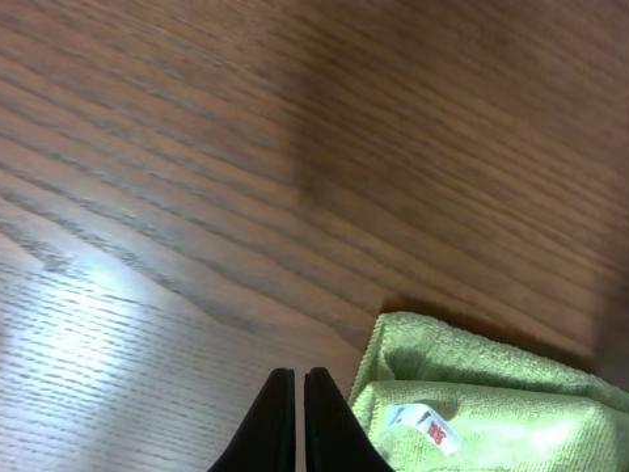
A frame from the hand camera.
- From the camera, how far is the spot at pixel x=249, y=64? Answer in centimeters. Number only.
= 17.2
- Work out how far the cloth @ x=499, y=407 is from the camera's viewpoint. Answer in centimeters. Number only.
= 21.7
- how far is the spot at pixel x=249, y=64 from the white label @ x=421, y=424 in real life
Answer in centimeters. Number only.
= 18.4
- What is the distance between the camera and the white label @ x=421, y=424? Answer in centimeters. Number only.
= 21.0
